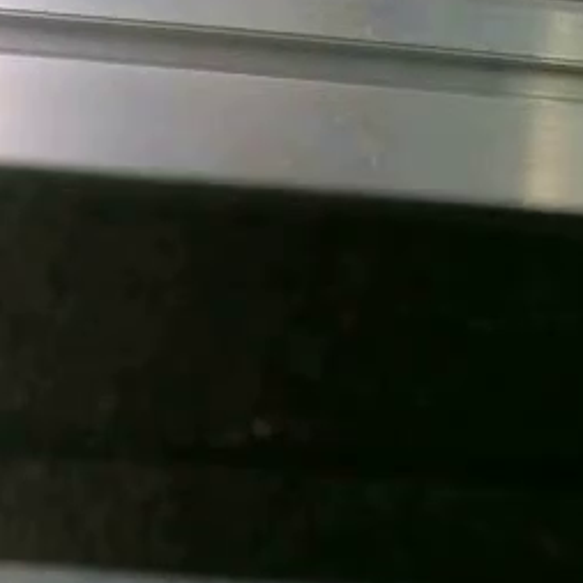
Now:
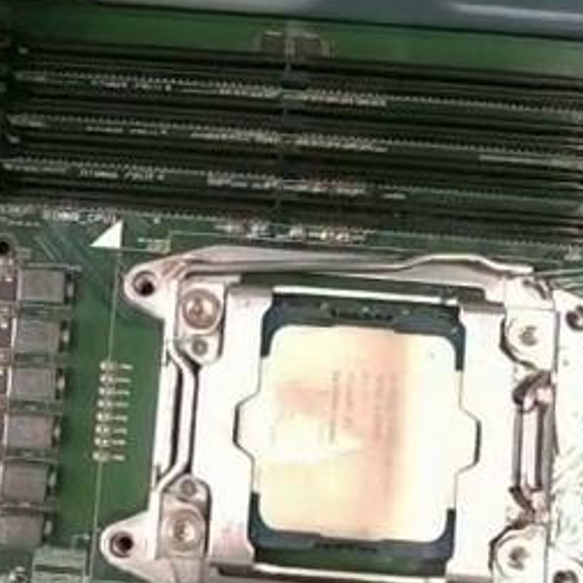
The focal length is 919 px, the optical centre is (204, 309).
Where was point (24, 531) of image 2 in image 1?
out of view
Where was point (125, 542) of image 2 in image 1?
out of view
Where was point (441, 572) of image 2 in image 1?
out of view
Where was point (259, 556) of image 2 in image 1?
out of view
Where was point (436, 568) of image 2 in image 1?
out of view
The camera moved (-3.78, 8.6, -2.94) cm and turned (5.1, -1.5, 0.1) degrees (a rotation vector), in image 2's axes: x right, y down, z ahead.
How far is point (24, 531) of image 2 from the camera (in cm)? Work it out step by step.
In image 1: out of view, so can't triangulate
Depth ≈ 18.9 cm
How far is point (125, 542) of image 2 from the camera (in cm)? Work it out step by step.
In image 1: out of view, so can't triangulate
Depth ≈ 19.7 cm
